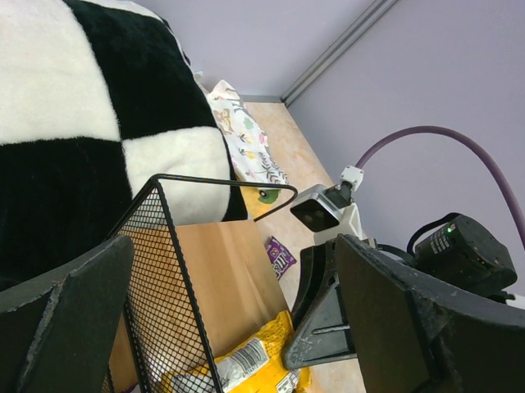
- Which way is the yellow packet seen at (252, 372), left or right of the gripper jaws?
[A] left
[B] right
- B
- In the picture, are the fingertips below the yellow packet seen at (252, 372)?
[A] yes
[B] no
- B
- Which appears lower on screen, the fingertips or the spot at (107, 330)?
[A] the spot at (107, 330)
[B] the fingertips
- A
